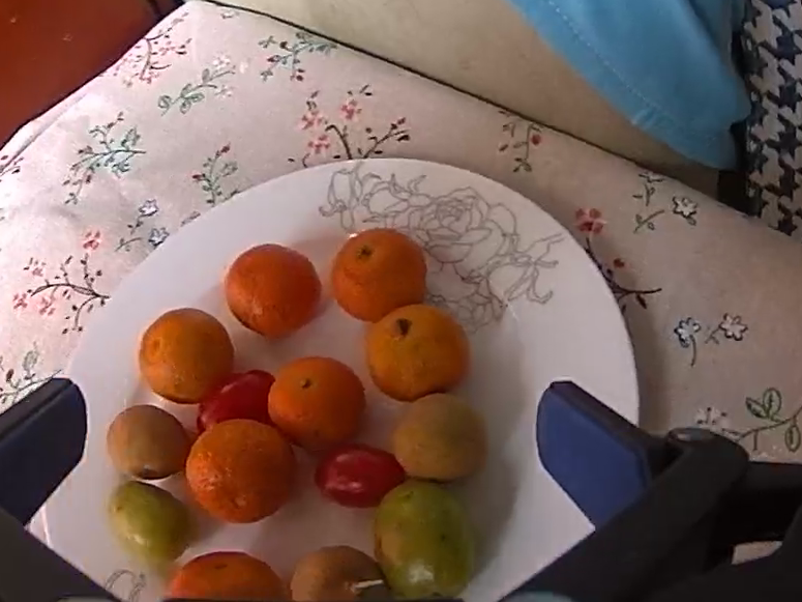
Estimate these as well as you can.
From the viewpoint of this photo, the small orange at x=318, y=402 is 22.6 cm away.
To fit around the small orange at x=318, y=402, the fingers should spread 2.9 cm.
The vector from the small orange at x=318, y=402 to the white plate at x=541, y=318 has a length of 7.4 cm.
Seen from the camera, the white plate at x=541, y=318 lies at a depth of 23.3 cm.
